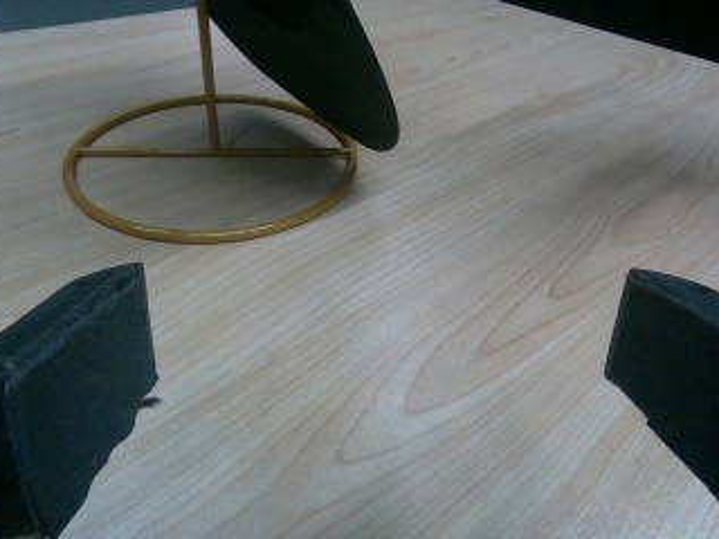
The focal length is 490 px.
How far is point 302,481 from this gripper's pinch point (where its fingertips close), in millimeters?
64

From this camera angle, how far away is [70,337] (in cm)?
6.7

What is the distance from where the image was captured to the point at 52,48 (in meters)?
0.388

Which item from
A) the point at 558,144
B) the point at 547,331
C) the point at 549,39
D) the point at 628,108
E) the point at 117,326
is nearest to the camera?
the point at 117,326

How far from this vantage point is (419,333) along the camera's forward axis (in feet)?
0.617

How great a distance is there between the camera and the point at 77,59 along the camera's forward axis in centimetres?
37.2

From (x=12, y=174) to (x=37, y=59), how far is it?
0.180 m

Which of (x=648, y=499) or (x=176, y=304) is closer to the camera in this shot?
(x=648, y=499)

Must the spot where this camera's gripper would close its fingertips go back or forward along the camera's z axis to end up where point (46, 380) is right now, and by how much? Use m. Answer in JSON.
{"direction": "back", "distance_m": 0.052}

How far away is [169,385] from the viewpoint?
0.527 ft

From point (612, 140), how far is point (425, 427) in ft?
0.883

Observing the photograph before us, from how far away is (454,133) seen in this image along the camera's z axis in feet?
1.064

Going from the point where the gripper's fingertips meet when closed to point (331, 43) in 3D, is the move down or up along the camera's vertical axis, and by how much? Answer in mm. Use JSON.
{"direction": "up", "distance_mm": 97}

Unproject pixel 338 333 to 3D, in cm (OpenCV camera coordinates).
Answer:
(-0.8, 2.4, 18.5)

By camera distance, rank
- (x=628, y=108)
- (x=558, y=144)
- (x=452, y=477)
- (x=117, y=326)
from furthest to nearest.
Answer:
1. (x=628, y=108)
2. (x=558, y=144)
3. (x=452, y=477)
4. (x=117, y=326)

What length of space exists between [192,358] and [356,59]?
0.133 m

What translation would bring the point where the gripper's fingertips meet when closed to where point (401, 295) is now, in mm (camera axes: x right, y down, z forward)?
(13, 3, 90)

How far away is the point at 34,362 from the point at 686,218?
0.992ft

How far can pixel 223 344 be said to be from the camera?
6.91 inches

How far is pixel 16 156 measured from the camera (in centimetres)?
25.9

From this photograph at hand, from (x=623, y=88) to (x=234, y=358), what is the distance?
403 millimetres

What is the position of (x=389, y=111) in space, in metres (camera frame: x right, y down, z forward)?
(0.013, -0.071, 0.219)

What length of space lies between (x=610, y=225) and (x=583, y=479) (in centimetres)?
15.0

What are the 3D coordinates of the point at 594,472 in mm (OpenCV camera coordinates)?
(72, 62, 152)

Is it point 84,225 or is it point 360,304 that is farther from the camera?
point 84,225

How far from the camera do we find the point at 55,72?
349 mm

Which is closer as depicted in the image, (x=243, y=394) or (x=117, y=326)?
(x=117, y=326)
